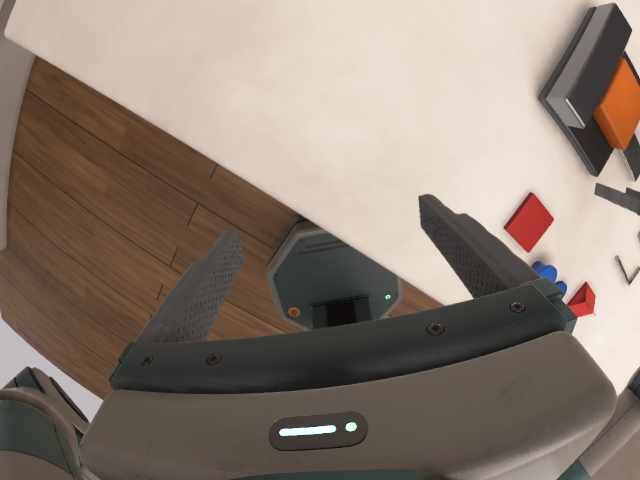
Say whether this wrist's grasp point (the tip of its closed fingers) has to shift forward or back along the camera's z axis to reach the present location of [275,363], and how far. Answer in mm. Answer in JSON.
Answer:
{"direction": "back", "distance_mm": 138}

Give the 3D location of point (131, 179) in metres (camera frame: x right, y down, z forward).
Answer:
(-0.944, -0.303, 1.288)

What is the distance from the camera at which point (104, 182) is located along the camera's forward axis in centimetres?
129.1

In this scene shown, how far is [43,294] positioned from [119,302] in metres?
0.881

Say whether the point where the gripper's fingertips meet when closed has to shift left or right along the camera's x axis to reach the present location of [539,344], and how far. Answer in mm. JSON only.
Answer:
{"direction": "right", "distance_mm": 44}

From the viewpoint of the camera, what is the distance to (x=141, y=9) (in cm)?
37.9

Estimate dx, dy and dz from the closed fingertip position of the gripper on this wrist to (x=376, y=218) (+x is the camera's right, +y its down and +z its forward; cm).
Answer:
(9.8, -3.1, 34.0)

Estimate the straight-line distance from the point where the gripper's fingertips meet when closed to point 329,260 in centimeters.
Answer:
95.7

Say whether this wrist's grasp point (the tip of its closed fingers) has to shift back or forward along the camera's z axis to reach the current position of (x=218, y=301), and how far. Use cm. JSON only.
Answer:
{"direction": "back", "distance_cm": 4.9}

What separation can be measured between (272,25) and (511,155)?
19.55 inches

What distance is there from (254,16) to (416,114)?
326 millimetres

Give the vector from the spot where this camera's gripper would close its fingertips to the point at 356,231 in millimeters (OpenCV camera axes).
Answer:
(62, -7, 351)

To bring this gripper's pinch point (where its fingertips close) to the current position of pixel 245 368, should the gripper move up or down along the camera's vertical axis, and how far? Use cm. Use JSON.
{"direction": "down", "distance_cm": 4.1}

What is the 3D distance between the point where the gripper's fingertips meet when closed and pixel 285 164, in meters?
0.332

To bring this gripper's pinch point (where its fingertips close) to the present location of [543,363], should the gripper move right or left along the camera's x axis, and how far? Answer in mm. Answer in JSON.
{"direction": "right", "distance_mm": 42}

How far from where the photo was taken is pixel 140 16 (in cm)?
38.5

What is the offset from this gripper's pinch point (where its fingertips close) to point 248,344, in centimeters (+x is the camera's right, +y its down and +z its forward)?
(-2.6, 3.7, -13.0)

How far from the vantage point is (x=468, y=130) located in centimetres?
47.6

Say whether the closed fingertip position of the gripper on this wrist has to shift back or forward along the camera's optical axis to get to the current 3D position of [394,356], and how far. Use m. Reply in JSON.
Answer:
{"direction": "back", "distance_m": 0.144}

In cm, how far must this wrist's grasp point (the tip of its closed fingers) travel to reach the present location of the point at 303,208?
34.0
